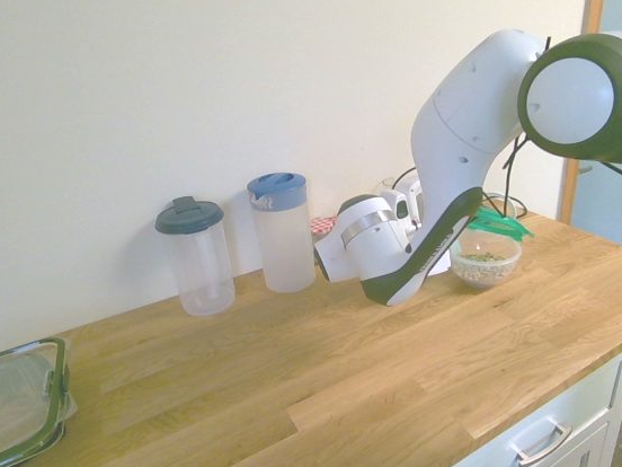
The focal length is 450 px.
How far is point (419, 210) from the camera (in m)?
0.820
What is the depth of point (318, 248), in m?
0.757
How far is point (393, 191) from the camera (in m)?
0.803
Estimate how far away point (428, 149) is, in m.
0.525
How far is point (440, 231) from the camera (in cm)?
56.5
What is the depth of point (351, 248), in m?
0.698
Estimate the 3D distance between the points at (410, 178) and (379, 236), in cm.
19.5
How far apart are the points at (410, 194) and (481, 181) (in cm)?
24.8
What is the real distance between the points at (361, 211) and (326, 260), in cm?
11.2
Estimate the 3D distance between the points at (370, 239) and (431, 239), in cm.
12.1
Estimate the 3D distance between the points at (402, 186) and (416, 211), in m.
0.052
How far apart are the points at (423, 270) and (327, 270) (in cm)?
18.5
